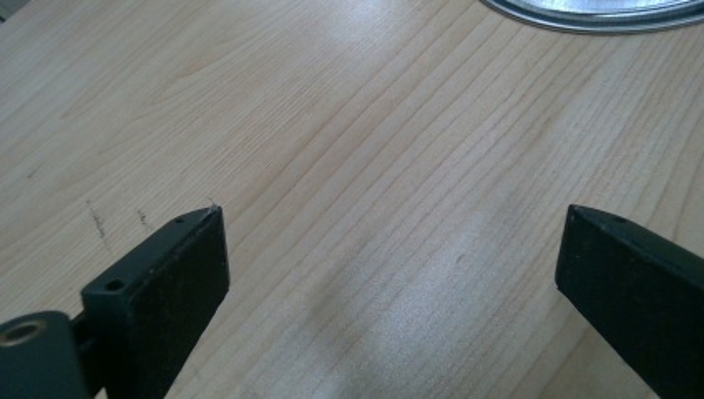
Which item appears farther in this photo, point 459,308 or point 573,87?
point 573,87

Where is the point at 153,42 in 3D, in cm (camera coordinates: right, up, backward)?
(-13.1, 10.4, -23.6)

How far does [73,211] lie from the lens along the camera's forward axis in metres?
0.189

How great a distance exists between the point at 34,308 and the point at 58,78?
168mm

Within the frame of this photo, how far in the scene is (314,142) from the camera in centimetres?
16.5

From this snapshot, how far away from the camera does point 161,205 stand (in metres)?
0.175

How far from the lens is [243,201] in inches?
6.41

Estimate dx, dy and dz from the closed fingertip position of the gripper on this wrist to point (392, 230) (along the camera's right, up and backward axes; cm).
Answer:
(0.6, -0.4, -2.4)

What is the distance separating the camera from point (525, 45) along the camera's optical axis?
0.154m

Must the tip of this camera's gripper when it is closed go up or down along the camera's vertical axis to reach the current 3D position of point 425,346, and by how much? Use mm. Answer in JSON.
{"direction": "down", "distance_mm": 41}

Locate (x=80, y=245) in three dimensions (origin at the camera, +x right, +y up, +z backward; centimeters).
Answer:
(-13.5, -2.3, -17.8)

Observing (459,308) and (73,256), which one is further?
(73,256)

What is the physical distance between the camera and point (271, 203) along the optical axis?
15.8 centimetres

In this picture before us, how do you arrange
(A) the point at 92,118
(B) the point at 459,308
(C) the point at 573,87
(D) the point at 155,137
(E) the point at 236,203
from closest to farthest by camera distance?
(B) the point at 459,308, (C) the point at 573,87, (E) the point at 236,203, (D) the point at 155,137, (A) the point at 92,118

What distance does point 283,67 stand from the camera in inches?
7.54

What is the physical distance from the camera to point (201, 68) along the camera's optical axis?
0.690 ft

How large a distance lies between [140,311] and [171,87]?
0.186m

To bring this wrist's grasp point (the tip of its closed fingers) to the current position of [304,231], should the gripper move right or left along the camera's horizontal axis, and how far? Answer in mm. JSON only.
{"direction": "left", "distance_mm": 29}

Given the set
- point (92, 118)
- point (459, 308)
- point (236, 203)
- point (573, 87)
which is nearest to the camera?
point (459, 308)

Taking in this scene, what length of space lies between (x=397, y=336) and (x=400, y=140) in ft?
0.256

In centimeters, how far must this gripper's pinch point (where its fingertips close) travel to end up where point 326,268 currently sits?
3.7

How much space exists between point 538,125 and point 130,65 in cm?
24.4

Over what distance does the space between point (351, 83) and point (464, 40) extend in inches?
2.18

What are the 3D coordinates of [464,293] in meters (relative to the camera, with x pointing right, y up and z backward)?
(0.038, -0.032, -0.121)

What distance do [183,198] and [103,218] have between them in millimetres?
47

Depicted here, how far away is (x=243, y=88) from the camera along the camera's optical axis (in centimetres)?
19.3

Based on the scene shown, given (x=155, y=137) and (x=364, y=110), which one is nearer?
(x=364, y=110)
